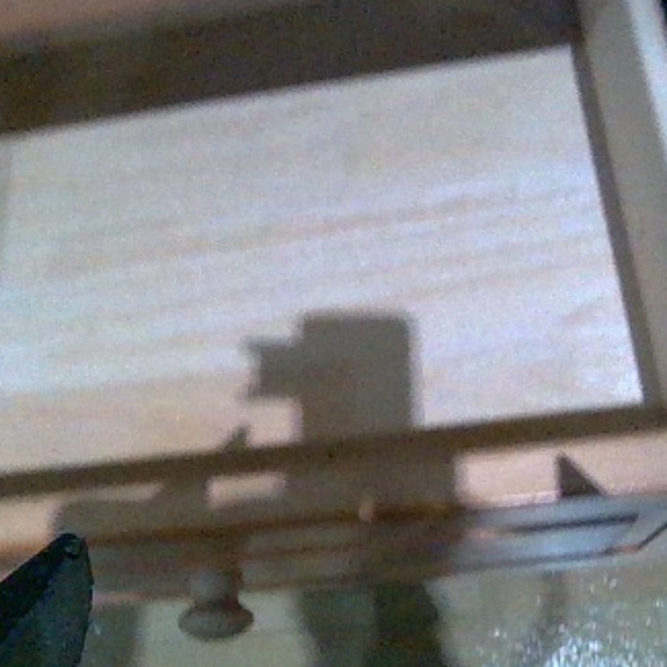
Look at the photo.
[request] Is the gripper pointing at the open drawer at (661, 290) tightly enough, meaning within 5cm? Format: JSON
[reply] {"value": false}
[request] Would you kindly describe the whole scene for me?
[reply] The photo looks down at an open wooden drawer with a pale, grained bottom and nothing visible inside. A blocky dark shadow falls across the drawer and its front, which has a rounded knob. A dark, pointed gripper finger shows at the lower left, and there is a speckled, shiny area at the lower right.
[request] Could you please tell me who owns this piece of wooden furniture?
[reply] I'm sorry, but the photo can't show who owns it.
